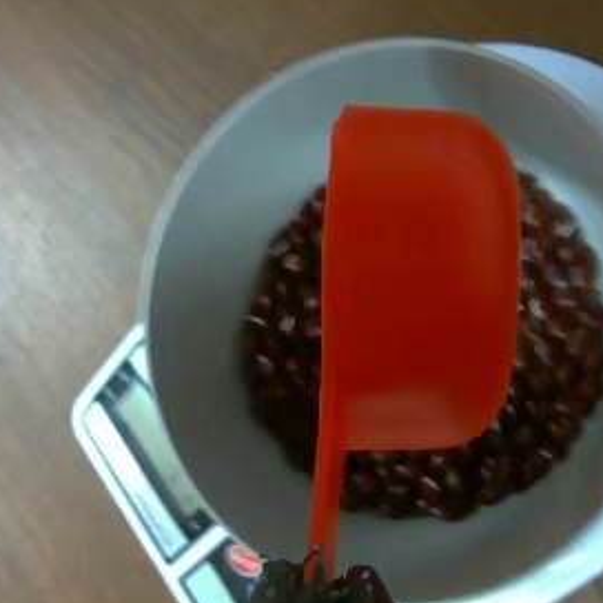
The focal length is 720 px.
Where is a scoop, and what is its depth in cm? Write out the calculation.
Pixel: (420, 273)
Edge pixels: (323, 338), (516, 347)
Size in pixels = sqrt((516 - 323)**2 + (347 - 338)**2) = 193 px
Physical size ~ 3.1 cm
Distance from the camera = focal length * physical size / size in pixels = 720 * 3.1 / 193 = 11.6 cm
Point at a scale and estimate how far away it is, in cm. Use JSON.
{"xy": [209, 564], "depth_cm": 25.2}
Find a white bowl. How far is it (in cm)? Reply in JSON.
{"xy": [258, 162], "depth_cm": 18.8}
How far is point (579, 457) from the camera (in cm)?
16.8
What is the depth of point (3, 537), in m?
0.318
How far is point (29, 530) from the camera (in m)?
0.311
